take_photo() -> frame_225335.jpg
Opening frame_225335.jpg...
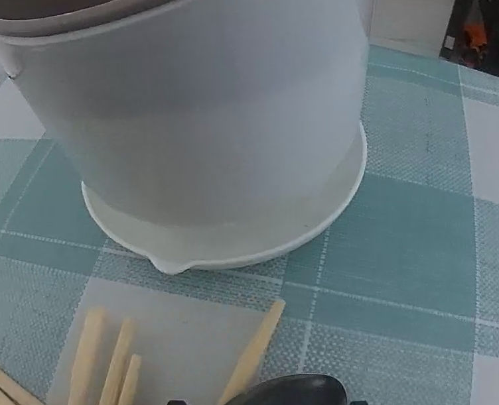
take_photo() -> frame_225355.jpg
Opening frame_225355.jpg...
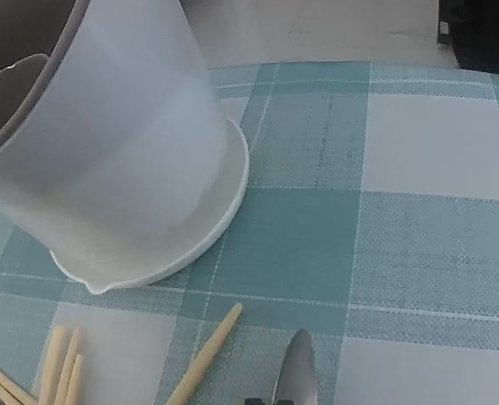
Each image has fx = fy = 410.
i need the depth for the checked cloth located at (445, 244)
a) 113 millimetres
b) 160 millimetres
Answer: b)
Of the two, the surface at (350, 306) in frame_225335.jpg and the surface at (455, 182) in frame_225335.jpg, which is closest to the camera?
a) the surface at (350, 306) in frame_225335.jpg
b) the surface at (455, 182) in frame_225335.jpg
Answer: a)
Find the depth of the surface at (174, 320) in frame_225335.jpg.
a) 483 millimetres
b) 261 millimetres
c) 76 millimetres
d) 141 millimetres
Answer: d)
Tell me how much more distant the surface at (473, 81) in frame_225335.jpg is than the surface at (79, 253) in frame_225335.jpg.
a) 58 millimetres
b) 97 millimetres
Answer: a)
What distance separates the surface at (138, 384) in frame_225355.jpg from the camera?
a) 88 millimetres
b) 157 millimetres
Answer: b)
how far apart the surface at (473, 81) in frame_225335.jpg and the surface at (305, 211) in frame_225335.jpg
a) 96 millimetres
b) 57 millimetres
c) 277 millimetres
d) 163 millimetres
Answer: d)
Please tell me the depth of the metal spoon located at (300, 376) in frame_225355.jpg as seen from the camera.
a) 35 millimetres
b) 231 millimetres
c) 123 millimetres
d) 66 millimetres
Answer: c)
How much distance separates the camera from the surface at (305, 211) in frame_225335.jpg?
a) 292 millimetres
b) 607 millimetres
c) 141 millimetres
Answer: c)
